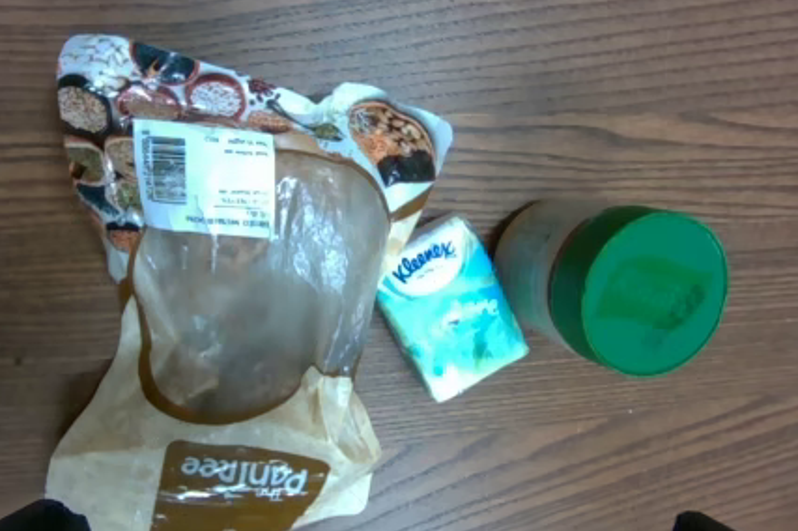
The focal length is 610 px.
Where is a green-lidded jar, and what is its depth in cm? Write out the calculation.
Location: (615, 277)
Edge pixels: (498, 267), (723, 305)
Size in the image = sqrt((723 - 498)^2 + (305 - 267)^2) = 228 px
True size ≈ 9.4 cm
Depth = focal length * true size / size in the image = 610 * 9.4 / 228 = 25.1 cm
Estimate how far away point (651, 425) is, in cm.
35.3
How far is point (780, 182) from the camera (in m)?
0.333
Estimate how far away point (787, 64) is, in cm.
31.6
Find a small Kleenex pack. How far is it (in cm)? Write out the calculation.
Location: (440, 296)
Edge pixels: (411, 239), (485, 376)
Size in the image = sqrt((485 - 411)^2 + (376 - 239)^2) = 156 px
True size ≈ 7.3 cm
Depth = focal length * true size / size in the image = 610 * 7.3 / 156 = 28.5 cm
